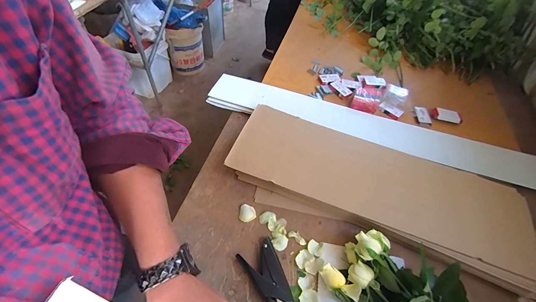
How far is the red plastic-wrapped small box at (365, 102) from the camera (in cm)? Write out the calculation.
Edge pixels: (353, 96), (379, 103)
Physical size ≈ 8.7 cm
Size in pixels = sqrt((379 - 353)^2 + (103 - 96)^2) = 27 px
Focal length ≈ 260 px
Distance from the camera = focal length * physical size / size in pixels = 260 * 8.7 / 27 = 83.8 cm
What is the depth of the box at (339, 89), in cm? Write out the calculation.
Edge pixels: (331, 82), (348, 96)
Physical size ≈ 7.4 cm
Size in pixels = sqrt((348 - 331)^2 + (96 - 82)^2) = 22 px
Distance from the camera = focal length * physical size / size in pixels = 260 * 7.4 / 22 = 87.5 cm
